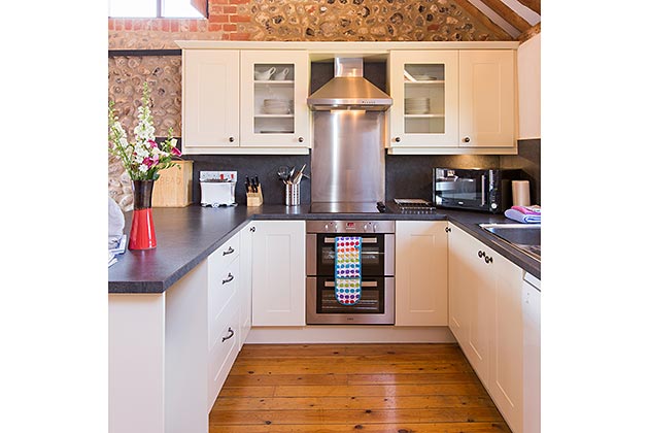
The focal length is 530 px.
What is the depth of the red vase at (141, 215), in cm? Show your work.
Edges: (142, 180), (142, 250)
True size ≈ 29.3 cm
Size in the image = 250 - 180 = 70 px
Depth = focal length * true size / size in the image = 530 * 29.3 / 70 = 221.8 cm
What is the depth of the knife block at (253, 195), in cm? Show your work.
Edges: (259, 184), (259, 206)
True size ≈ 17.4 cm
Size in the image = 206 - 184 = 22 px
Depth = focal length * true size / size in the image = 530 * 17.4 / 22 = 419.2 cm
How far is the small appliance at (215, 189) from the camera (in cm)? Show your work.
Edges: (199, 181), (237, 181)
True size ≈ 29.3 cm
Size in the image = 237 - 199 = 38 px
Depth = focal length * true size / size in the image = 530 * 29.3 / 38 = 408.7 cm
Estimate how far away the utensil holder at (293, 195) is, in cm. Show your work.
Edges: (292, 183), (292, 206)
True size ≈ 18.1 cm
Size in the image = 206 - 183 = 23 px
Depth = focal length * true size / size in the image = 530 * 18.1 / 23 = 417.1 cm
